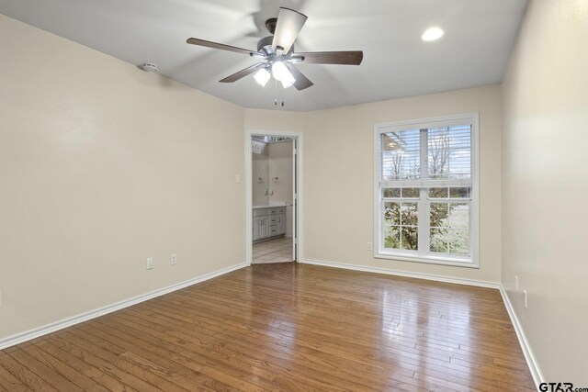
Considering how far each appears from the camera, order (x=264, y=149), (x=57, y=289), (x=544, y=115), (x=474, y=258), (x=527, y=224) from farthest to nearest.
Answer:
(x=264, y=149) > (x=474, y=258) > (x=57, y=289) > (x=527, y=224) > (x=544, y=115)

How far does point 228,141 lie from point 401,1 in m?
2.98

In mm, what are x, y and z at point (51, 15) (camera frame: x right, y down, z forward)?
(-1855, -1387, 2258)

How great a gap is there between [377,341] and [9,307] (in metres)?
2.89

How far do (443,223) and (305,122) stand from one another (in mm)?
2616

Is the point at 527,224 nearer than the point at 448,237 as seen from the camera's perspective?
Yes

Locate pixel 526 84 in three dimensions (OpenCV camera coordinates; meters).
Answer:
(1.71, -0.82, 2.16)

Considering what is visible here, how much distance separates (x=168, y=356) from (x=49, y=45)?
8.97 ft

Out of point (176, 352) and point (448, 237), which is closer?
point (176, 352)

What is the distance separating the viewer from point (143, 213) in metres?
3.28

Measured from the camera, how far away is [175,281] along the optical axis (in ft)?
11.9

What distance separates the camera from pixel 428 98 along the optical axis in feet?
13.2

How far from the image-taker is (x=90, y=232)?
9.18ft

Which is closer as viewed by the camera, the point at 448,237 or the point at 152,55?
the point at 152,55

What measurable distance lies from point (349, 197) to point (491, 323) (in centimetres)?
241

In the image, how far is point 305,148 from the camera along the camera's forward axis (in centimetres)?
494

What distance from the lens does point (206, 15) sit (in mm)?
2262

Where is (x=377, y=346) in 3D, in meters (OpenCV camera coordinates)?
(0.64, 1.16, 2.27)

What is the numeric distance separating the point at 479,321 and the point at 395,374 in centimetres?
129

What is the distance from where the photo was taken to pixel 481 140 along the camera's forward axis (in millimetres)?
3697

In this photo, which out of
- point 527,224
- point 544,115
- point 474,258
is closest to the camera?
point 544,115

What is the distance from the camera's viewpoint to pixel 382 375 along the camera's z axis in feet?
6.28

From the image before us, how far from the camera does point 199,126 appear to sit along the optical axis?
3947 mm
